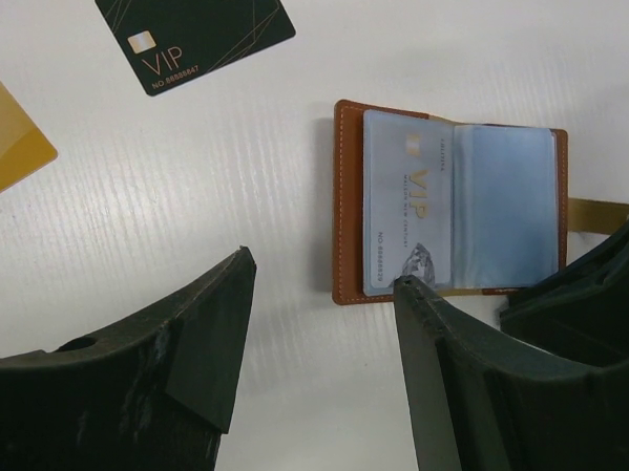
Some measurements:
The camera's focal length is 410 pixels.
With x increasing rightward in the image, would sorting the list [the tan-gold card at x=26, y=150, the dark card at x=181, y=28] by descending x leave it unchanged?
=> No
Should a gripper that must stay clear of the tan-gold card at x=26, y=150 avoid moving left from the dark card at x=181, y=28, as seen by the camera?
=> Yes
